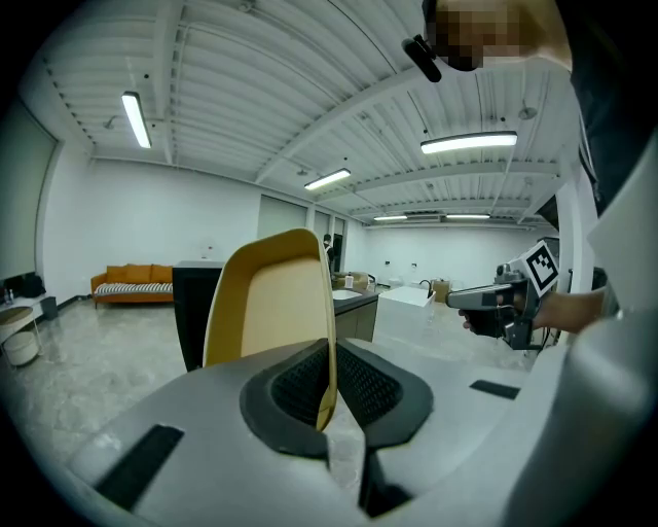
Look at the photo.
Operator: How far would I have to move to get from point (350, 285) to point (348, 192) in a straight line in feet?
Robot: They're about 9.1 feet apart.
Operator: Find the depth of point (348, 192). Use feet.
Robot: About 12.1 feet.
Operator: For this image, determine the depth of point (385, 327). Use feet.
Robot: Close to 7.2 feet.
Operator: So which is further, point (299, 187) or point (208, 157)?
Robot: Farther: point (299, 187)
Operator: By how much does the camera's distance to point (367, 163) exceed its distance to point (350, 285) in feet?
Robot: Around 2.5 feet deeper.
